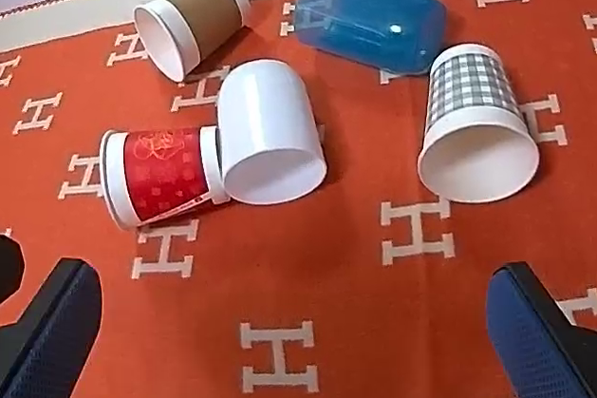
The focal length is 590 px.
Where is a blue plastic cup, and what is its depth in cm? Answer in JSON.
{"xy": [354, 15], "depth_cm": 43.5}
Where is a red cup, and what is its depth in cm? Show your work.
Location: (154, 174)
Edge pixels: (102, 183), (219, 163)
Apparent size = sqrt((219 - 102)^2 + (183 - 163)^2) = 119 px
Physical size: about 8.1 cm
Distance from the camera = focal length * physical size / apparent size = 590 * 8.1 / 119 = 40.2 cm
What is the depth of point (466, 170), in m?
0.365
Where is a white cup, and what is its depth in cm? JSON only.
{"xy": [270, 143], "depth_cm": 36.9}
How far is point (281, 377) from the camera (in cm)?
32.9
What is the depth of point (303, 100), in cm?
40.9
